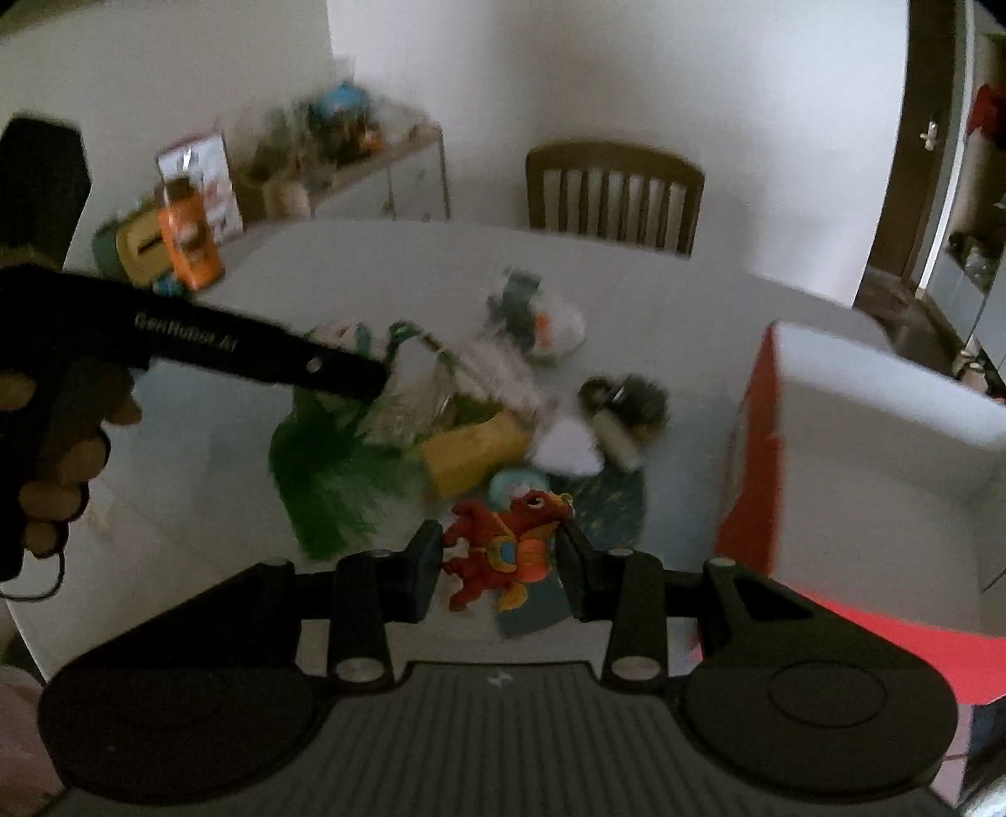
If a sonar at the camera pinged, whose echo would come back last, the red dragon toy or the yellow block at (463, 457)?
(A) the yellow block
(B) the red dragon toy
(A) the yellow block

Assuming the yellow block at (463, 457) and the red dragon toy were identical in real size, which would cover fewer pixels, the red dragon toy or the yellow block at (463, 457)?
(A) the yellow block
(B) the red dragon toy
(A) the yellow block

